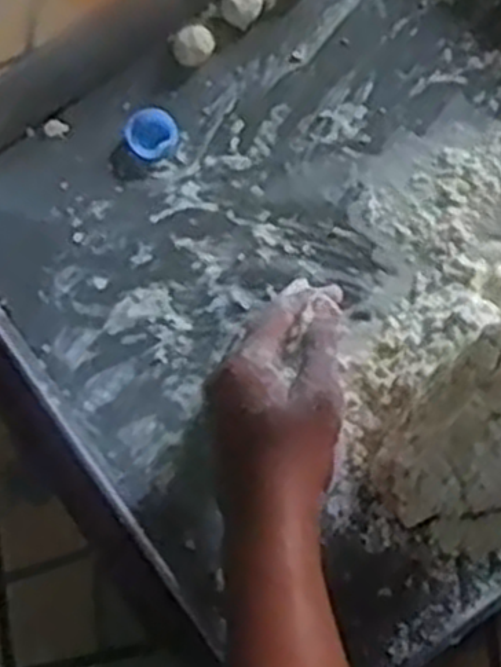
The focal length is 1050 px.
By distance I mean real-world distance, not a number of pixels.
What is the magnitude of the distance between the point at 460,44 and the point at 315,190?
14.3 cm

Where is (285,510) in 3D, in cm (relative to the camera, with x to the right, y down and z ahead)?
(1.8, 8.8, 51.4)

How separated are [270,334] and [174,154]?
197mm

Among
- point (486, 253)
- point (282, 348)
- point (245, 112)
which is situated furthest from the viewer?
point (245, 112)

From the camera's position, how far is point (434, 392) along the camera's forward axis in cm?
60.3

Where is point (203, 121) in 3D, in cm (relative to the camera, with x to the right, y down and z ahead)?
(-3.0, -14.3, 72.8)

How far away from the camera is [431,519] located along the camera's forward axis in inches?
23.78

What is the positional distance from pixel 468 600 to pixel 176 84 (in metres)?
0.397

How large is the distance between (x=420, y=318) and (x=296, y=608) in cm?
23.5

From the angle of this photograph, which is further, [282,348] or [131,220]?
[131,220]

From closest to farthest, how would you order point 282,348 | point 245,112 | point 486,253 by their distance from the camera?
1. point 282,348
2. point 486,253
3. point 245,112

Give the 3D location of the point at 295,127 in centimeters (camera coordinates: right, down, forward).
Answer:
(3.1, -13.9, 71.7)

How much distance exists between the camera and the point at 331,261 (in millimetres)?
682

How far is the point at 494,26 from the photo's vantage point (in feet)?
2.337

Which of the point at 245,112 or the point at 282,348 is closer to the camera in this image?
the point at 282,348

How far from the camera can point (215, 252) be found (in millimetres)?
693

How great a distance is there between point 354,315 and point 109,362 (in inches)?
6.23

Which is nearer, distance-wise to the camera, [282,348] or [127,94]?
[282,348]

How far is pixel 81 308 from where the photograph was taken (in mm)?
691

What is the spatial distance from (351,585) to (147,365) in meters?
0.191

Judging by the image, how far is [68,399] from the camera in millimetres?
673

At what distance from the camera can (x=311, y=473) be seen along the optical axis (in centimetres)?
53.4

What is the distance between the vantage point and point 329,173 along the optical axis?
2.306 ft
